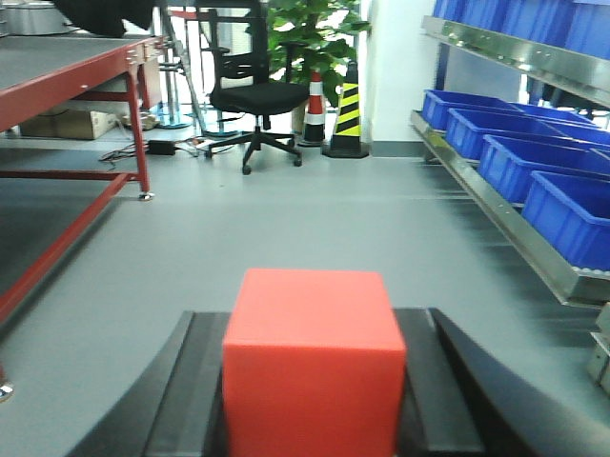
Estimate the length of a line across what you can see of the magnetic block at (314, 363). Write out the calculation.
Actual span ≈ 3.5 cm
Edge pixels: (223, 363), (404, 363)
Span in the image = 404 − 223 = 181 px
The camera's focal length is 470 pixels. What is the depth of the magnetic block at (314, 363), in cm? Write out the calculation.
Depth = focal length × actual span / span in the image = 470 × 3.5 / 181 = 9.1 cm
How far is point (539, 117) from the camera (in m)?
2.622
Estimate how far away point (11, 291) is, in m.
1.583
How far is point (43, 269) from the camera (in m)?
1.739
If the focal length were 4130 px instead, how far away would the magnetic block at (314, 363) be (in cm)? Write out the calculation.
Depth = focal length × actual span / span in the image = 4130 × 3.5 / 181 = 79.9 cm
